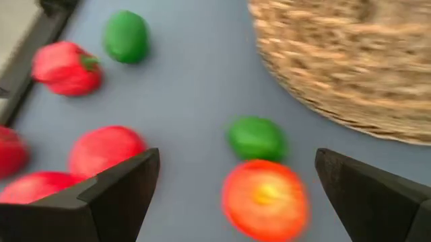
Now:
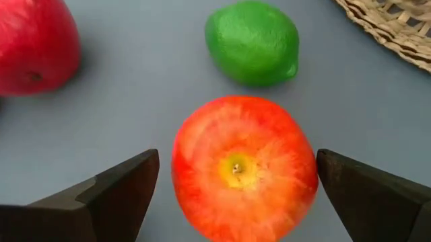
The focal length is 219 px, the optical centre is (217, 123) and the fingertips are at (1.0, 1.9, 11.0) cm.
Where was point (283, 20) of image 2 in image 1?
[273, 128]
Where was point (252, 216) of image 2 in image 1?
out of view
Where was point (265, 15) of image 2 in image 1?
[261, 126]
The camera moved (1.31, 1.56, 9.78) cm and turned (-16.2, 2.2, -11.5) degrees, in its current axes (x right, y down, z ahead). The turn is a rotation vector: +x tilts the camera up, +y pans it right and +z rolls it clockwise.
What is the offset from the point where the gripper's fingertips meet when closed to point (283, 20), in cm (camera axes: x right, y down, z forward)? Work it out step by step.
Same point in image 1: (273, 128)
Lens distortion: small
Without the rotation = (273, 128) rotated by (16.2, -2.2, 11.5) degrees = (270, 76)
Disparity in y = 76 − 20 = 56 px
Pixels from centre = 76 − 123 = -47 px
Depth = (focal length × move down − pixels from centre × move ahead) / disparity = (219 × 1.56 − (-47) × 9.78) / 56 = (341.64 − (-459.66)) / 56 = 801.3 / 56 = 14.3 cm
Right of the camera = (x − centre x) × depth / focal length = (283 − 217) × 14.3 / 219 = 4.3 cm
Down from the camera = (y − centre y) × depth / focal length = (20 − 123) × 14.3 / 219 = -6.7 cm
Offset = (right, down, depth) − fingertips = (4.3, -6.7, 14.3) − (1.0, 1.9, 11.0) = (3.3, -8.6, 3.3) cm
If I closed now, would that point be between the fingertips? no
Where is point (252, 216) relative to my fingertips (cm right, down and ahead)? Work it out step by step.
Same point in image 1: out of view, so can't triangulate
Depth ≈ 9.1 cm
Right of the camera = (x − centre x) × depth / focal length = (252 − 217) × 9.1 / 219 = 1.5 cm
Down from the camera = (y − centre y) × depth / focal length = (216 − 123) × 9.1 / 219 = 3.9 cm
Offset = (right, down, depth) − fingertips = (1.5, 3.9, 9.1) − (1.0, 1.9, 11.0) = (0.5, 2.0, -1.9) cm
If I closed now, would that point be between the fingertips? maybe
